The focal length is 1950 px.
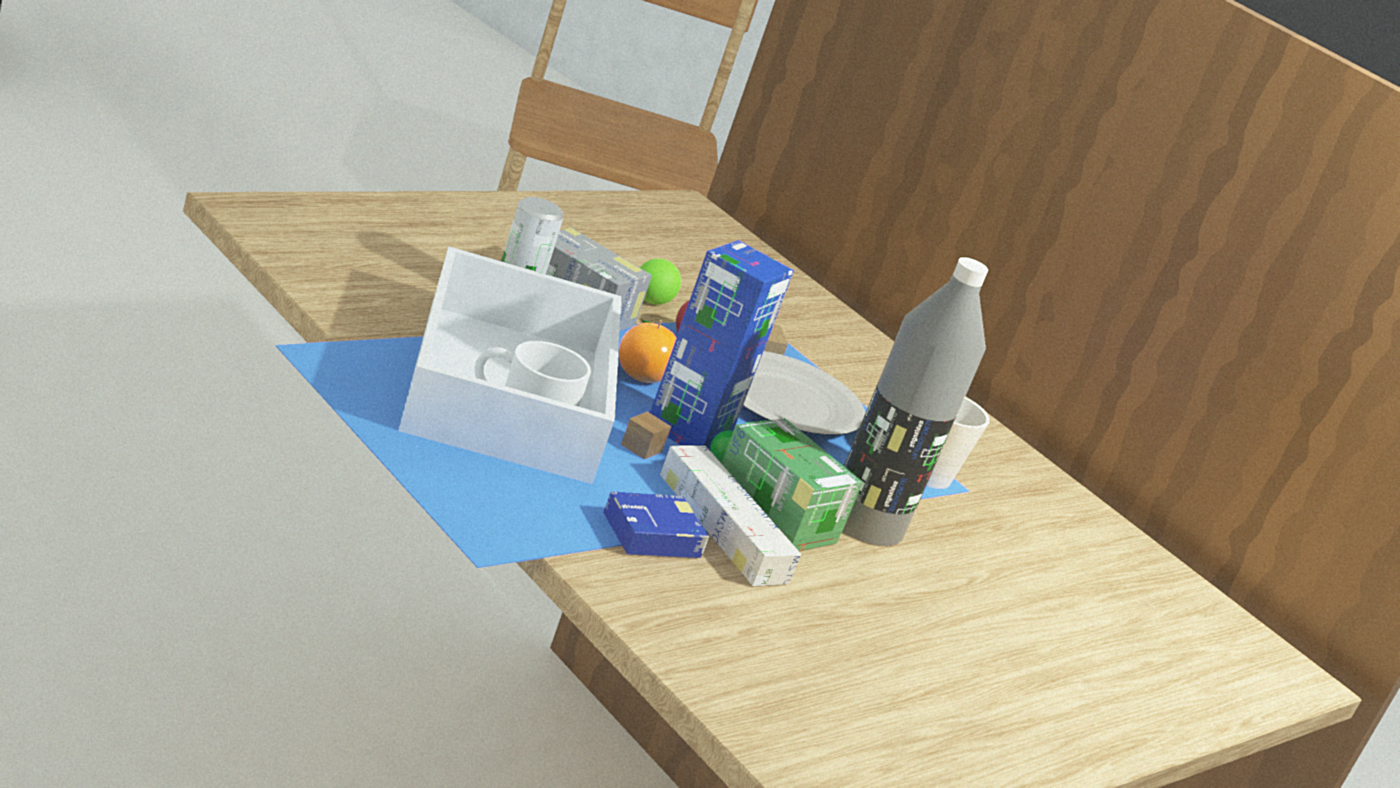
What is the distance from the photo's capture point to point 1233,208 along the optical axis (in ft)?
7.210

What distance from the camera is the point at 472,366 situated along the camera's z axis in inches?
82.41

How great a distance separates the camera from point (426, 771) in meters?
2.822

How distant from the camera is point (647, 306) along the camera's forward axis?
7.831 ft

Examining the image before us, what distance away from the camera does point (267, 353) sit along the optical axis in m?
3.744

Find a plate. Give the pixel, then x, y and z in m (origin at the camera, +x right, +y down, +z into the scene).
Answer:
[803,396], at (0.121, 0.003, 2.290)

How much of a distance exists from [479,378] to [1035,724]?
65.7cm

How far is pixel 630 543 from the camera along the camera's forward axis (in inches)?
73.13

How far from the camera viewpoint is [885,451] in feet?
6.536

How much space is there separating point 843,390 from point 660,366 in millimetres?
262

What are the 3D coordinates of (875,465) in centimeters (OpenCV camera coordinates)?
(18.0, 7.3, 200.2)

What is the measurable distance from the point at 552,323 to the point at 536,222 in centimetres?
11.5

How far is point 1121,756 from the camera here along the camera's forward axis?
1.832 metres

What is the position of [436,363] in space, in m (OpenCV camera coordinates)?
(-0.280, -0.032, 2.073)

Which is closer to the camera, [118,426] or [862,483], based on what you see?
[862,483]

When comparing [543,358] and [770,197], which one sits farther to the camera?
[770,197]

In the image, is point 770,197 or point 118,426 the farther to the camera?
point 118,426

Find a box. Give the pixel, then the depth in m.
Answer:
(792,481), 1.951 m

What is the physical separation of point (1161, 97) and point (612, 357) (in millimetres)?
725
